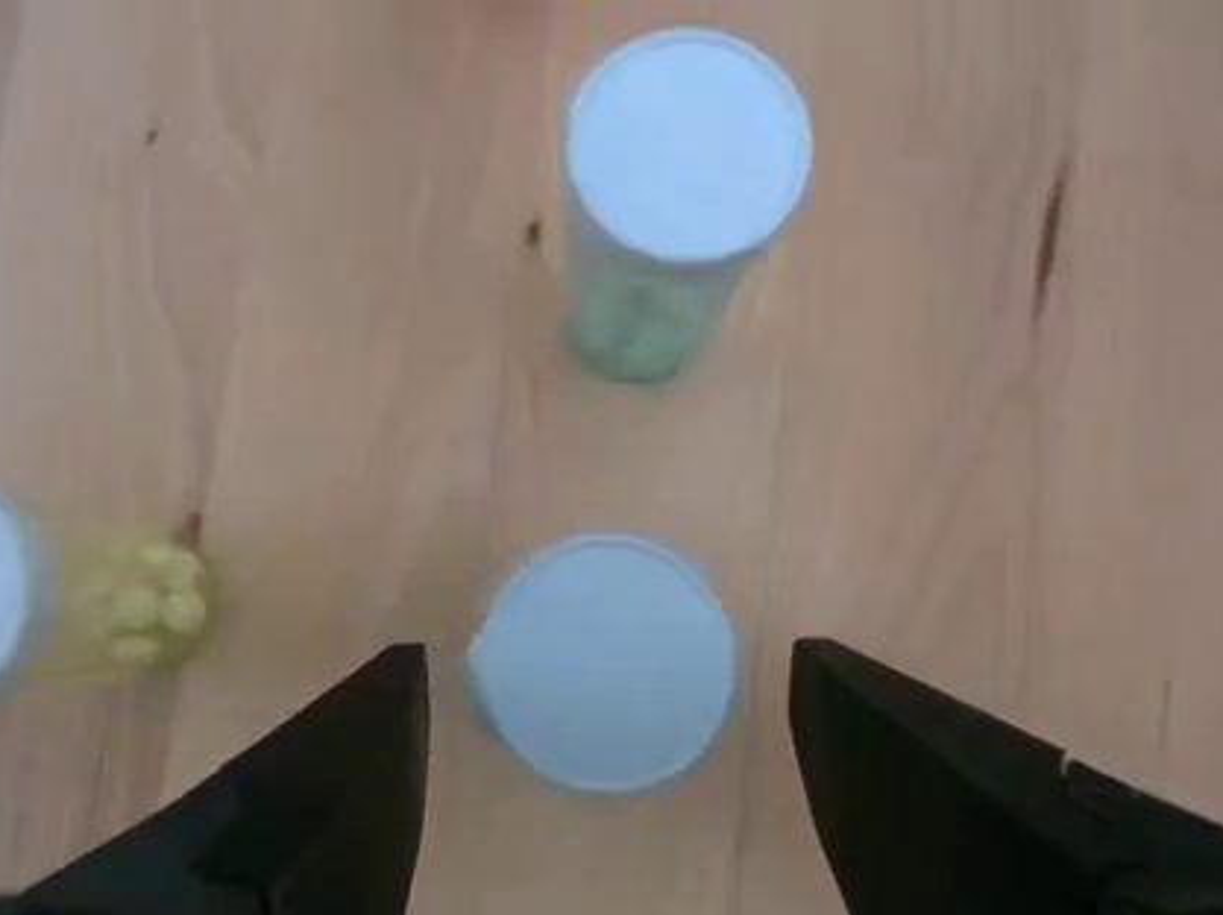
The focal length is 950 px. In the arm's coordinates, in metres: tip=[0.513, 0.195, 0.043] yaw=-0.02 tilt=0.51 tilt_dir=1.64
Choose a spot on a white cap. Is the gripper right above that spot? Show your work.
White cap: at (602, 649)
Going straight down, the gripper lands at: (623, 688)
Offset right in the picture ~ -0.002 m
Offset up in the picture ~ 0.004 m
Picture right, in the arm's axes = (cos(yaw), sin(yaw)) = (cos(-0.02), sin(-0.02)) = (1.000, -0.020)
Picture up, in the arm's axes = (-sin(yaw), cos(yaw)) = (0.020, 1.000)
Move = offset right * picture right + offset up * picture up = -0.002 * (1.000, -0.020) + 0.004 * (0.020, 1.000) = (-0.002, 0.004) m
Target = tip + move = (0.513, 0.195) + (-0.002, 0.004) = (0.511, 0.199) m
Distance to move = sqrt((-0.002)**2 + 0.004**2) = 0.004 m
Lined up (within 0.02 m)? 0.004 < 0.02, so yes
